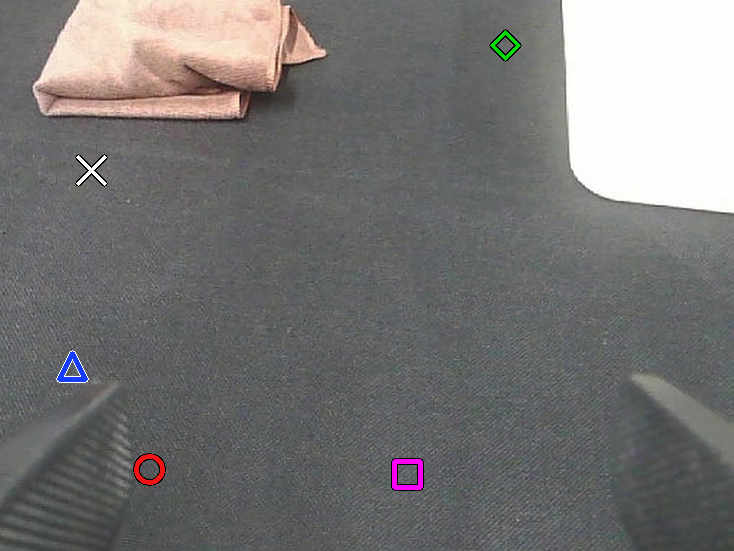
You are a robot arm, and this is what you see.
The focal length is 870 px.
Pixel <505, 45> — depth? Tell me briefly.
17 in or so.
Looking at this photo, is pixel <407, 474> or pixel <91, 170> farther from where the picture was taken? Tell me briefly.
Pixel <91, 170> is deeper.
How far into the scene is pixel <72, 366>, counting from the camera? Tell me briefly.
Somewhere near 12 in.
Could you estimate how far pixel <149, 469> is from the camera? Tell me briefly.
Maybe 11 in.
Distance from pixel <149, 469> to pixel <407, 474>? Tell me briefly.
Estimated: 3 in.
